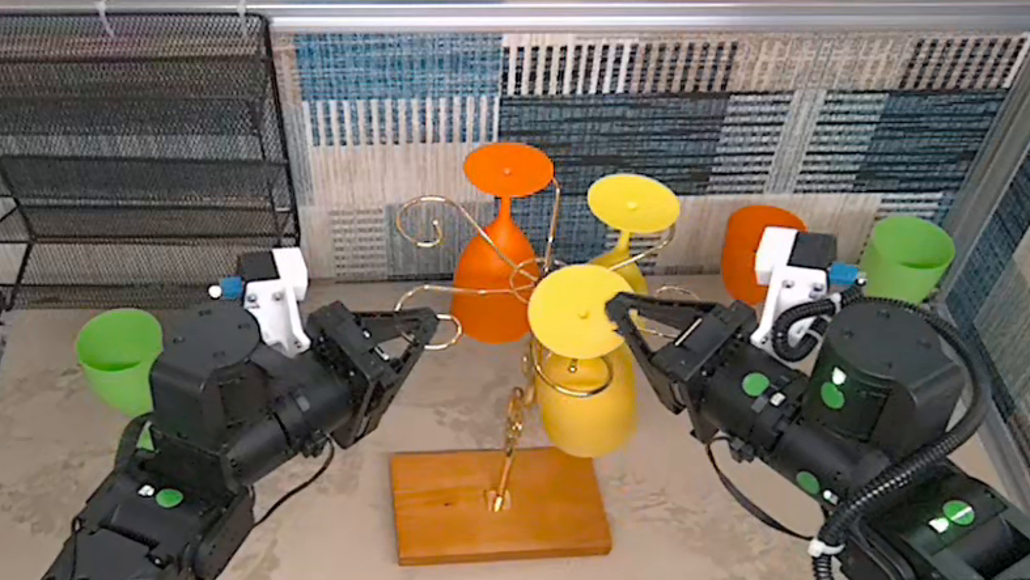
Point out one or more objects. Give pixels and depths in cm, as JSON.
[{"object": "black mesh shelf rack", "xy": [76, 147], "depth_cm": 111.5}]
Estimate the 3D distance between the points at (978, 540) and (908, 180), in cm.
79.2
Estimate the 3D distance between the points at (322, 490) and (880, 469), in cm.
63.7
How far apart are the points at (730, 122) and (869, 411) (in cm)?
68.7
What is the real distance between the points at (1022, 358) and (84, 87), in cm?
108.2
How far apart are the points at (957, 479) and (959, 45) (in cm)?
70.4
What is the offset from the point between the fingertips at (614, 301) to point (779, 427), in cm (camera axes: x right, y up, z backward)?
8.2, -8.4, 9.5
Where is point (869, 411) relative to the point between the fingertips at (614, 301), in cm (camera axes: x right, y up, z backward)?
10.3, -7.2, 17.1
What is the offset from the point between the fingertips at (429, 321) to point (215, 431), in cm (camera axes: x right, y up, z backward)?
-12.5, -7.4, 15.9
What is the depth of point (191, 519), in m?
0.57
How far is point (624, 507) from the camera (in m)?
1.04
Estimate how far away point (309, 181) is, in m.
1.16
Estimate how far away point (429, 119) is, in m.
1.10
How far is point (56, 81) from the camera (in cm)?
104.3
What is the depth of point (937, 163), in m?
1.17
